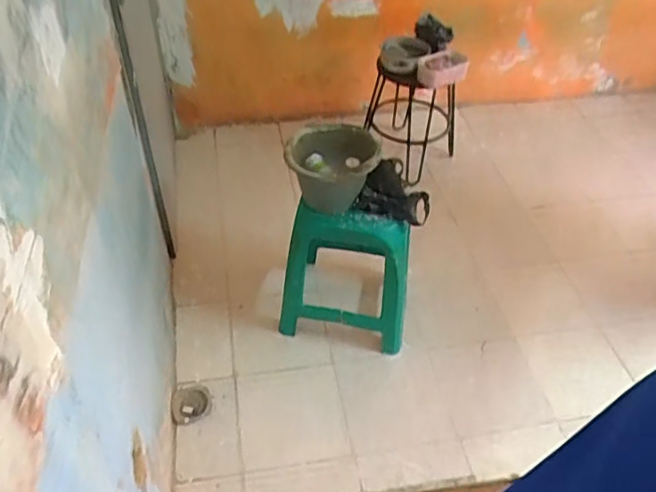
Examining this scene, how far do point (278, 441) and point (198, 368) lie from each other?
1.122ft

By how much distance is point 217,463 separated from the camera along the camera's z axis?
1.531 m

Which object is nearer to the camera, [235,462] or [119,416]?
[119,416]

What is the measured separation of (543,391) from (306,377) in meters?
0.709

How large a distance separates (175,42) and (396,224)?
5.230 ft

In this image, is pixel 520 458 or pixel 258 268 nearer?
pixel 520 458

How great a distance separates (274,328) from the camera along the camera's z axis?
6.069ft

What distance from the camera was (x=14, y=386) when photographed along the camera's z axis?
61.7 centimetres

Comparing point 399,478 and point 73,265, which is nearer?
point 73,265

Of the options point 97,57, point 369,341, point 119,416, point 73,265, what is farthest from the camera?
point 369,341

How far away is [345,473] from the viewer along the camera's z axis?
4.963 ft

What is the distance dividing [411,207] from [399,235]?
0.085 m

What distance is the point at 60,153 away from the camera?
893mm

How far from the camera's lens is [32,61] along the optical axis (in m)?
0.796

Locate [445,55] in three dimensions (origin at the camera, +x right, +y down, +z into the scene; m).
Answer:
(0.474, -0.770, 2.304)

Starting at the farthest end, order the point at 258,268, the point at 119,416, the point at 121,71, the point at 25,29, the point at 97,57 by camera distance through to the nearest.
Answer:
the point at 258,268 → the point at 121,71 → the point at 97,57 → the point at 119,416 → the point at 25,29

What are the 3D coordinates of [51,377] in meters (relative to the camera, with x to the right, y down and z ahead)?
(-0.350, 0.166, 0.720)

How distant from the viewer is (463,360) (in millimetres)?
1771

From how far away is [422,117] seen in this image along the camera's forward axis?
9.450 ft

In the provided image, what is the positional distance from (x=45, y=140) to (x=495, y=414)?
1.367 m

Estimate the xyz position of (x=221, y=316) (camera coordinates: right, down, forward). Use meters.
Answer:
(-0.356, 0.237, 1.901)

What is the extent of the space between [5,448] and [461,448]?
124.6 cm

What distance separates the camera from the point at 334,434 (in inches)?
62.10
